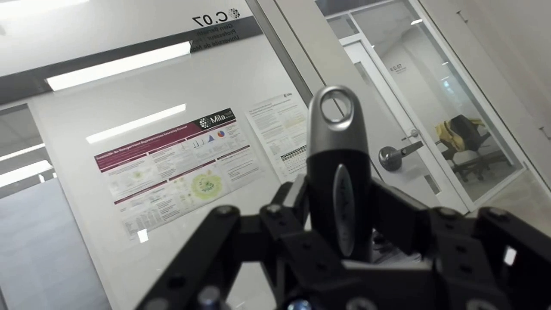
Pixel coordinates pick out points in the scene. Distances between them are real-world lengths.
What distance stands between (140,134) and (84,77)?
0.39 metres

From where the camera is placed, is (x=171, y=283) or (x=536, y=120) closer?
(x=171, y=283)

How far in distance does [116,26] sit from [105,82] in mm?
307

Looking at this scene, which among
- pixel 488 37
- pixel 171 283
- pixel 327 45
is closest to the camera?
pixel 171 283

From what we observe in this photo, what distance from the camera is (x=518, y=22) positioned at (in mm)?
1556

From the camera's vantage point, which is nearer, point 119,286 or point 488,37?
point 119,286

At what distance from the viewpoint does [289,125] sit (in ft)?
6.12

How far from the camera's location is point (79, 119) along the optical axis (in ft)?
5.13

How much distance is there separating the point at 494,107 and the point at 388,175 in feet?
2.87

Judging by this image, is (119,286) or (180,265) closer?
(180,265)

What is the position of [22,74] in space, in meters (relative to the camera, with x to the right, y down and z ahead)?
(-1.194, -0.382, 1.499)

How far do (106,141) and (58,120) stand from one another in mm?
236

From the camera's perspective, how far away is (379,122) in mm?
1264

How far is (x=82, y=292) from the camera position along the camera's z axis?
4.342 feet

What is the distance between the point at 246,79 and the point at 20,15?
3.766ft

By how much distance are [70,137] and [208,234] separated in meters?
1.72

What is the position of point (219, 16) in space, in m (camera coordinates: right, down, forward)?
(-0.321, -0.805, 1.841)

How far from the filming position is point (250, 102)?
1840 mm

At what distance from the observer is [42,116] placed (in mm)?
1512

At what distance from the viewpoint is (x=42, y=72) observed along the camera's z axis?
5.013 feet

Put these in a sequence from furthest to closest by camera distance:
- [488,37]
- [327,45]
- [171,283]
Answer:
1. [488,37]
2. [327,45]
3. [171,283]

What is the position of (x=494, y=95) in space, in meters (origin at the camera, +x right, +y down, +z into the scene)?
(1.137, -0.309, 1.641)

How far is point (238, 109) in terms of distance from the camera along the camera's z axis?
1813 millimetres
